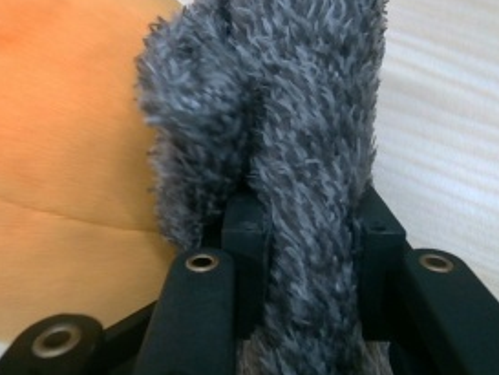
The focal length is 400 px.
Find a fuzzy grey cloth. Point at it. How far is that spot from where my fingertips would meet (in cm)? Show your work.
Where the fingertips would meet: at (292, 196), depth ≈ 11.2 cm
Fuzzy grey cloth: at (289, 92), depth ≈ 8.0 cm
Ahead = object depth - fingertip depth = 8.0 - 11.2 = -3.2 cm
Right of the fingertips ≈ -0.3 cm
Down from the fingertips ≈ -2.3 cm
Straight-line distance = √(ahead² + right² + down²) = √((-3.2)² + (-0.3)² + (-2.3)²) = 4.0 cm
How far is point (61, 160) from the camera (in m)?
0.13
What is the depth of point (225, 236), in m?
0.07
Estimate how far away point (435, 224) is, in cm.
17.0
